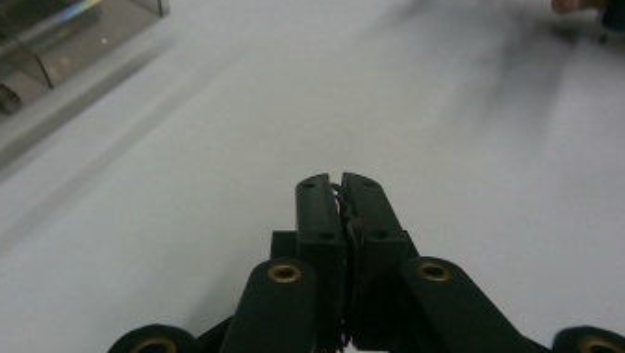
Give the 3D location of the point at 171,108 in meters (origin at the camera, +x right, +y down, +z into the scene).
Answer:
(-0.080, -0.038, 0.227)

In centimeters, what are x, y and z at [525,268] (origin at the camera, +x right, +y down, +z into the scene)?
(10.1, 4.4, 19.2)

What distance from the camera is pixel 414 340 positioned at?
0.223ft

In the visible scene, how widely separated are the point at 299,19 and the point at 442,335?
270 mm

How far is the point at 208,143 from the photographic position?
21.5 centimetres

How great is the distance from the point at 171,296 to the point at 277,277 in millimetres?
110

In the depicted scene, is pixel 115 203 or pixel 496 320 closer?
pixel 496 320

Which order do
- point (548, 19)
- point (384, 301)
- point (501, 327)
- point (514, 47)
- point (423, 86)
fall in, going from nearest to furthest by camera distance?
1. point (501, 327)
2. point (384, 301)
3. point (423, 86)
4. point (514, 47)
5. point (548, 19)

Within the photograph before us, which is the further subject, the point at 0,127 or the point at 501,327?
the point at 0,127

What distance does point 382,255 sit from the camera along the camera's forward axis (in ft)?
0.263

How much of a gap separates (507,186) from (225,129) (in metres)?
0.157

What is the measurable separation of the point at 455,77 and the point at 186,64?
0.174m

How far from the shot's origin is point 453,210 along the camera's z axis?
208 mm

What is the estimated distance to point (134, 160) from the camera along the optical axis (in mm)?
202

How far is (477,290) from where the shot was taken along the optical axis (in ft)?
0.228

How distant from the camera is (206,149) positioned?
0.212 metres

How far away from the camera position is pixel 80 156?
0.656ft

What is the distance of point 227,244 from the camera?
0.181m

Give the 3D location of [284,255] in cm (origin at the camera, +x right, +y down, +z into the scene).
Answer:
(-0.6, 1.7, 8.6)

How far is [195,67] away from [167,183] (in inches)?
3.45

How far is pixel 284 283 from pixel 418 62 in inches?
9.44

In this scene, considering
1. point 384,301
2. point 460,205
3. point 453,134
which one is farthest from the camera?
point 453,134

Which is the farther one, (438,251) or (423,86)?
(423,86)
